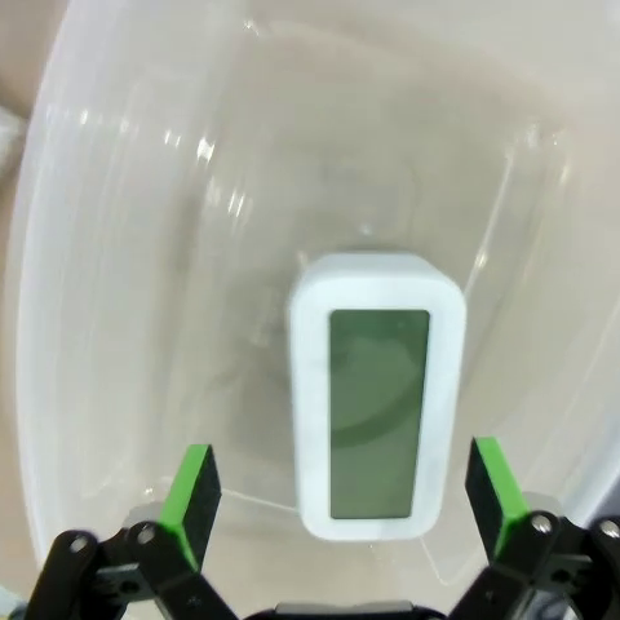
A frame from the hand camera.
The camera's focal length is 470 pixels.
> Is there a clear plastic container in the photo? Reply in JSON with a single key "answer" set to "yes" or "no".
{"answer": "yes"}
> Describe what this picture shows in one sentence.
A white device with a blank grey-green screen lies in a clear plastic container, with a black gripper with green-edged fingers at the bottom of the view.
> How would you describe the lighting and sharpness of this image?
Brightly lit, slightly soft
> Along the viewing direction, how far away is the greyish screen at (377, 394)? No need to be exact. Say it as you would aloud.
one hundred ninety-five millimetres
